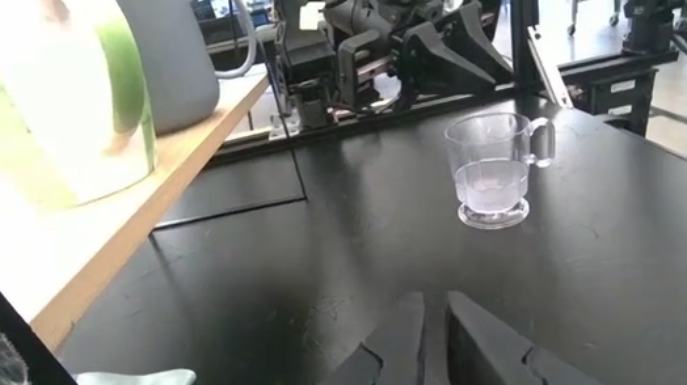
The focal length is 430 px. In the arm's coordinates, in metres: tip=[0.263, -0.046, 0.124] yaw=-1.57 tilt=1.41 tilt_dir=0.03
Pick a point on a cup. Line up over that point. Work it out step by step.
Cup: pixel (492, 157)
Going straight down, the gripper lands: below the image
Error right in the image ≈ 0.061 m
Error up in the image ≈ 0.255 m
Image right, in the arm's axes = (cos(yaw), sin(yaw)) = (cos(-1.57), sin(-1.57)) = (0.001, -1.000)
Image up, in the arm's axes = (-sin(yaw), cos(yaw)) = (1.000, 0.001)
Move = error right × image right + error up × image up = 0.061 × (0.001, -1.000) + 0.255 × (1.000, 0.001) = (0.255, -0.061) m
New position = tip + move = (0.263, -0.046) + (0.255, -0.061) = (0.518, -0.107) m
Length of the move = √(0.255² + (-0.061)²) = 0.262 m
Lined up before the move (within 0.02 m)? 0.262 ≥ 0.02, so no
